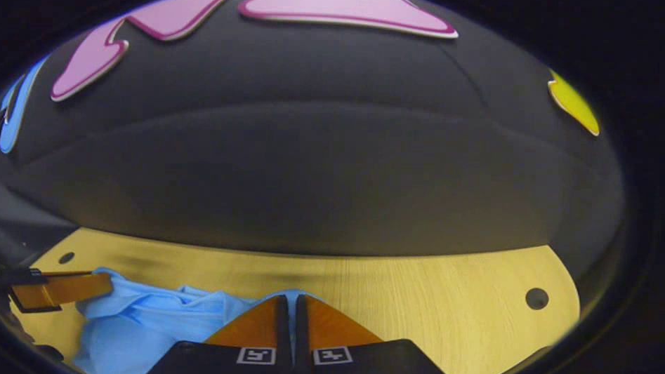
* **the point at [214, 149] vs the point at [355, 276] farther:** the point at [355, 276]
* **far object the point at [130, 257] vs the point at [201, 142]:** the point at [130, 257]
* **sensor-to-point at [323, 129] distance:** 170 mm
